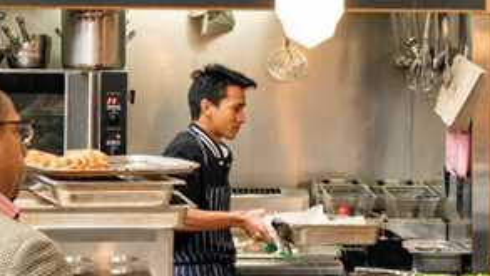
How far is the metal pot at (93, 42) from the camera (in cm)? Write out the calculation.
Edges: (60, 37), (126, 37)
True size ≈ 32.7 cm
Size in pixels = 126 - 60 = 66 px
Focal length ≈ 1080 px
Depth = focal length · true size / size in pixels = 1080 · 32.7 / 66 = 535.1 cm
